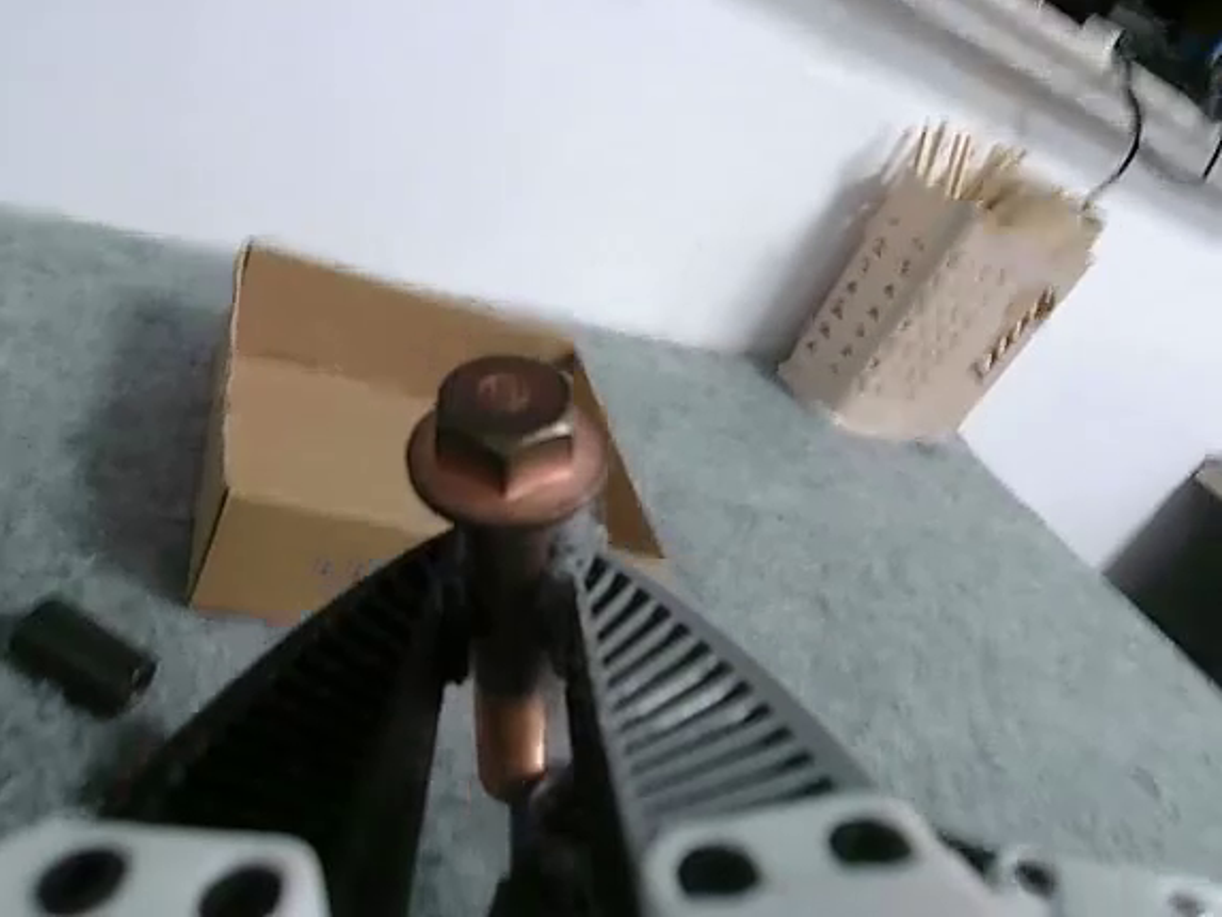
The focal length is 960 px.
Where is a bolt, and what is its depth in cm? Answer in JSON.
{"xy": [504, 406], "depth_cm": 9.8}
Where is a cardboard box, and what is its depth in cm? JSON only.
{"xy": [338, 357], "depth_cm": 42.8}
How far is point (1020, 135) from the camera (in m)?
0.663
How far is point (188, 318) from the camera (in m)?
0.412
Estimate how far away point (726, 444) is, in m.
0.546
